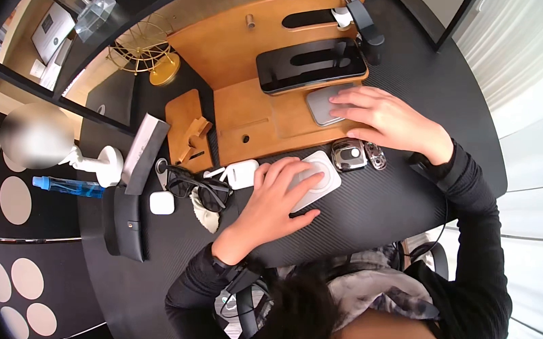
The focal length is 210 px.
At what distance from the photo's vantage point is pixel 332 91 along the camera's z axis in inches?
12.04

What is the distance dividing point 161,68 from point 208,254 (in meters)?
0.43

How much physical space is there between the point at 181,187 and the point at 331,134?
27.5 centimetres

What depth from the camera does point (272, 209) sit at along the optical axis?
27.2 cm

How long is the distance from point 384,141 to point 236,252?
253 millimetres

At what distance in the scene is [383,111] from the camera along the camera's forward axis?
0.23 m

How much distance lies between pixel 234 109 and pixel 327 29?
206mm

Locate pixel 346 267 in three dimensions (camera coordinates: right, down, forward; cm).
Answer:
(15.4, 20.5, 37.8)

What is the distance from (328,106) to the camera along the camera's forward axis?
30.9 centimetres

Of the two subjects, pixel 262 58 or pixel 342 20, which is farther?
pixel 262 58

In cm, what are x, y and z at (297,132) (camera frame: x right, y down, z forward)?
(4.2, -6.0, 33.0)

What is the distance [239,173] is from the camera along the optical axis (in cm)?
32.5

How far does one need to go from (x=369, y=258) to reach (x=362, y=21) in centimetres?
44.8

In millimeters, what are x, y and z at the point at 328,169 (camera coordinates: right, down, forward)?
(86, 0, 306)

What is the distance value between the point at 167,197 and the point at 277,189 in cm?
22.2

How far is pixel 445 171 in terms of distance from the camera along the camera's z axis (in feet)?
0.68

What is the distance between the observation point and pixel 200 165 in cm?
35.5

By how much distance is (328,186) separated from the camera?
0.30 meters

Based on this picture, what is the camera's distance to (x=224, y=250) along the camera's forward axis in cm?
27.5
